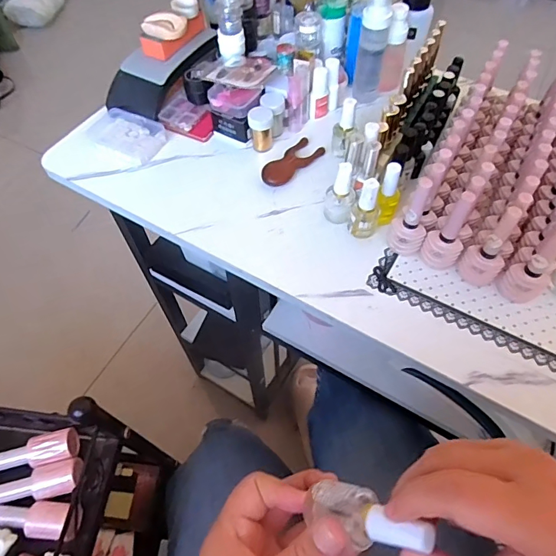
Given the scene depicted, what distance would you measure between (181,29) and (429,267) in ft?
1.399

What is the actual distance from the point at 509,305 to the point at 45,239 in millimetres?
1925

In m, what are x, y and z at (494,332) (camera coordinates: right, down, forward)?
(0.209, 0.053, 0.417)

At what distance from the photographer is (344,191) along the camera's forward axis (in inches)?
17.86

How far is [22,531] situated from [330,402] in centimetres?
37.3

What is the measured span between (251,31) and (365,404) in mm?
517

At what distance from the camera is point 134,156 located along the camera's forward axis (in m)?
0.546

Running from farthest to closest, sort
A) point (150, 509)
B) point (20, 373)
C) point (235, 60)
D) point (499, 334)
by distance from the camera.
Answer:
point (20, 373), point (150, 509), point (235, 60), point (499, 334)

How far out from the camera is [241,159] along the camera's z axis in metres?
0.549

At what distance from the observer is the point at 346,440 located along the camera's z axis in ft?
1.826

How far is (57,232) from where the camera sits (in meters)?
1.929

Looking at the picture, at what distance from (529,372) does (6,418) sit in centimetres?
53.0

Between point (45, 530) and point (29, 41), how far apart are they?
2283mm

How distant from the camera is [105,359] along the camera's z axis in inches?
47.58

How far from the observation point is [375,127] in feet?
1.450

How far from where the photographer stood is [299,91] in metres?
0.532

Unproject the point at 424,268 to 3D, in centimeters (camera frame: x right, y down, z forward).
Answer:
(15.4, -1.0, 45.7)

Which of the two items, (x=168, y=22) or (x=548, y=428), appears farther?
(x=168, y=22)

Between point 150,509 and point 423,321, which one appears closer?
point 423,321

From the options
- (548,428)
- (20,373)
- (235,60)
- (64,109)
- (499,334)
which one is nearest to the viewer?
(548,428)

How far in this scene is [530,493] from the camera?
201mm

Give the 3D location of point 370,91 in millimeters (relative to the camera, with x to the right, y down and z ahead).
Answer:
(128, -258, 597)
